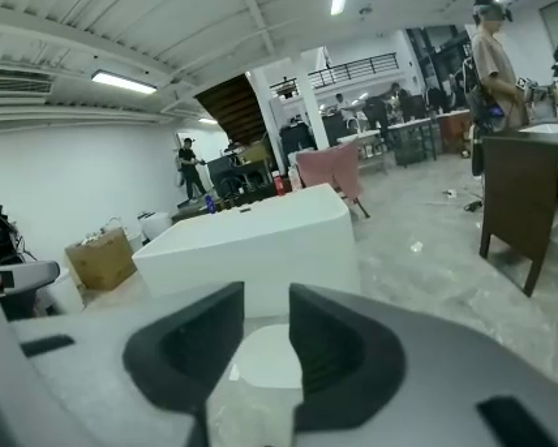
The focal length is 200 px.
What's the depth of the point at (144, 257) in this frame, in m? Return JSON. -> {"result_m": 1.151}
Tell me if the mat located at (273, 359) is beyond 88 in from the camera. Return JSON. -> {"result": false}
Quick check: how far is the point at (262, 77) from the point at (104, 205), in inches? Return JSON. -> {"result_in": 160.1}
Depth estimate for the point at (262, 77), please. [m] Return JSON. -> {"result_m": 3.606}
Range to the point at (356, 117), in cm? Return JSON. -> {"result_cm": 343.9}
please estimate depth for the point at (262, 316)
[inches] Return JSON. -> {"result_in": 48.1}
